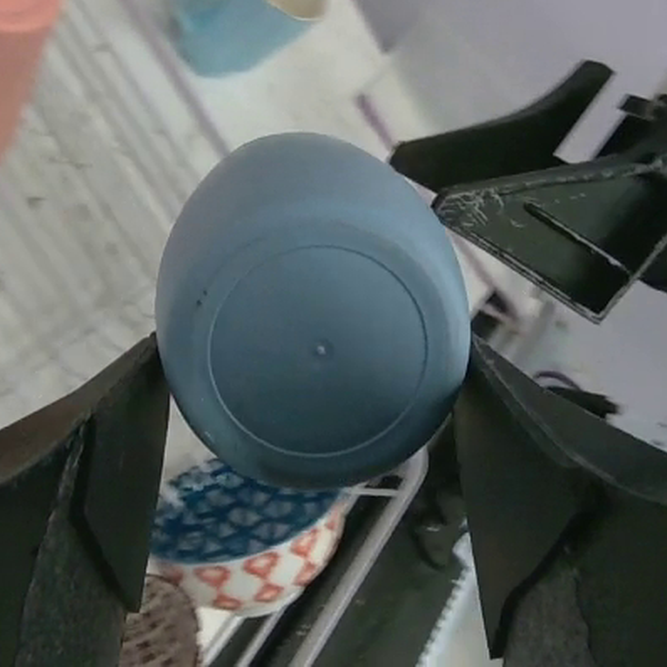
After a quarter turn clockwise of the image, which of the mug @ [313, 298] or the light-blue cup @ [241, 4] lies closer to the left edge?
The mug
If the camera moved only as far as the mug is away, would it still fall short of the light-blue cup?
Yes
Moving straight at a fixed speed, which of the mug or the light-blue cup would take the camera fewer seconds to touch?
The mug
